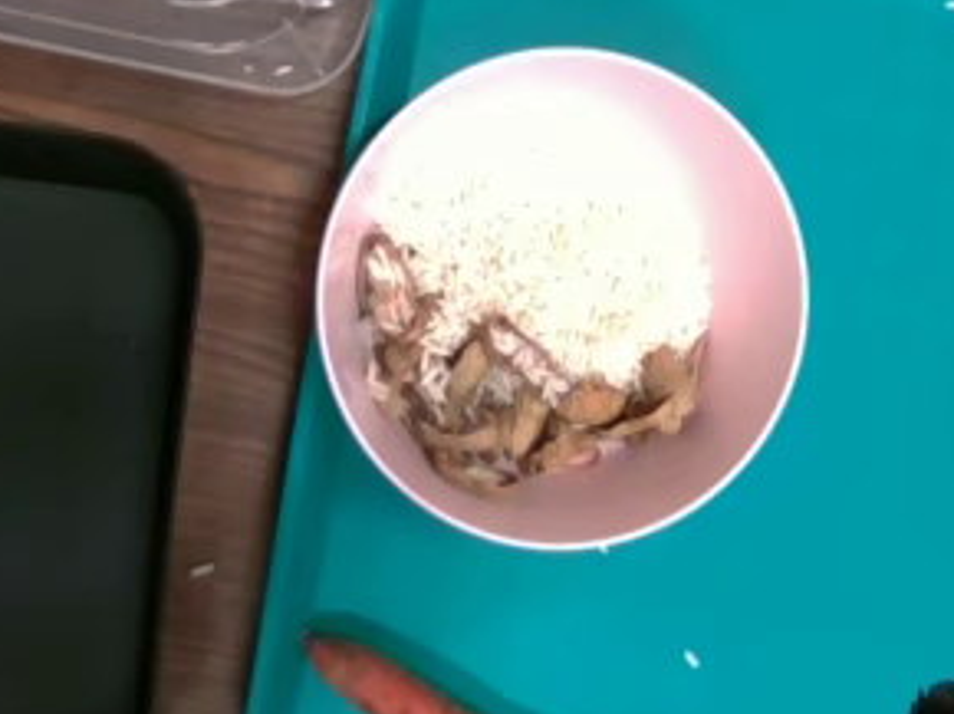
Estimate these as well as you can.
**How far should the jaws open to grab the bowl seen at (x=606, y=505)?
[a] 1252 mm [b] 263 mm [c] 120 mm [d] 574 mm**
[c] 120 mm

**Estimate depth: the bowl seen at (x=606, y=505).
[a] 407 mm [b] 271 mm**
[b] 271 mm

